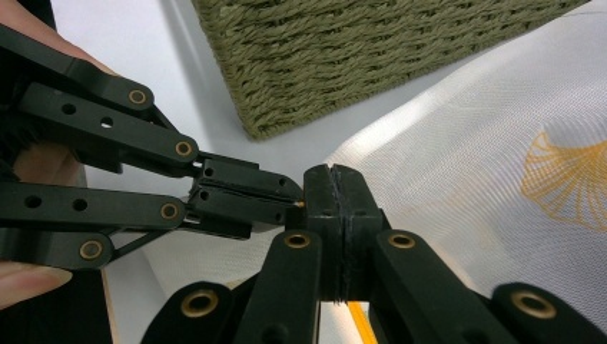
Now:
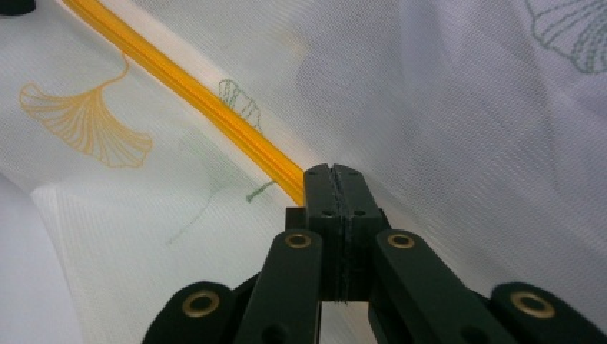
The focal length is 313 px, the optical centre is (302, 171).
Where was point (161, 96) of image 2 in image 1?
hidden
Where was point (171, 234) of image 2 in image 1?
out of view
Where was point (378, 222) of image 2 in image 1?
on the gripper
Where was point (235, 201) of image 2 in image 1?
out of view
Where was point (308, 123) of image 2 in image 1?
out of view
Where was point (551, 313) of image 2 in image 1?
on the gripper
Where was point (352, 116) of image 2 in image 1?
out of view
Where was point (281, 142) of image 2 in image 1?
out of view
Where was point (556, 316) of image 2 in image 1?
on the gripper
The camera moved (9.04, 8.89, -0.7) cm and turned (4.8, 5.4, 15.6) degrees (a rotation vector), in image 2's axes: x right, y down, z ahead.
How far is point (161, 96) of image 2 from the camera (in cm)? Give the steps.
Same point in image 1: hidden, so can't triangulate
Estimated depth ≈ 15.4 cm
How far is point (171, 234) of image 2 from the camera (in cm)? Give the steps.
Same point in image 1: out of view, so can't triangulate
Estimated depth ≈ 13.0 cm
